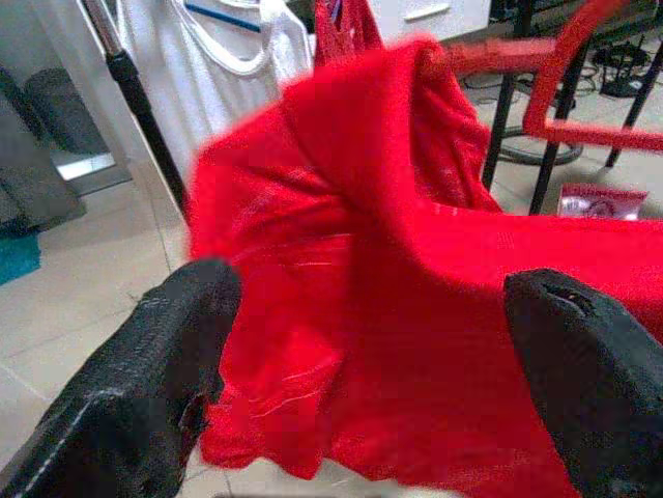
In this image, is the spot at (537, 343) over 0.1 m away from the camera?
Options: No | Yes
No
